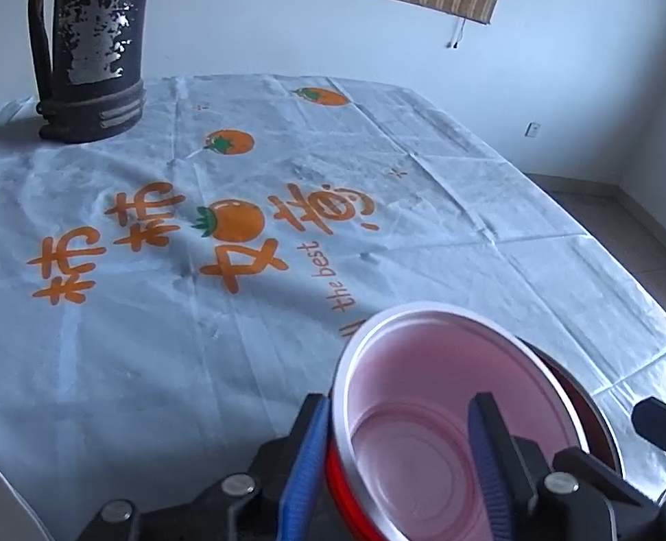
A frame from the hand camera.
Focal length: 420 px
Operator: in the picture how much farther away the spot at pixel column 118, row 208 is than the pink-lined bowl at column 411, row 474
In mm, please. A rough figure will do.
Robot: The gap is 144 millimetres.
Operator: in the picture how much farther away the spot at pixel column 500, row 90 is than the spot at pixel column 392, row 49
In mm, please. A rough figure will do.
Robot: The gap is 283 millimetres.
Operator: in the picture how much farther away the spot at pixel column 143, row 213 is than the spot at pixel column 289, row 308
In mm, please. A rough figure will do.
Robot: The gap is 49 millimetres.
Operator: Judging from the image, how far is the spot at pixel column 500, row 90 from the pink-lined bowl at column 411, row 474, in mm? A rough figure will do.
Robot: About 2286 millimetres, straight-line.
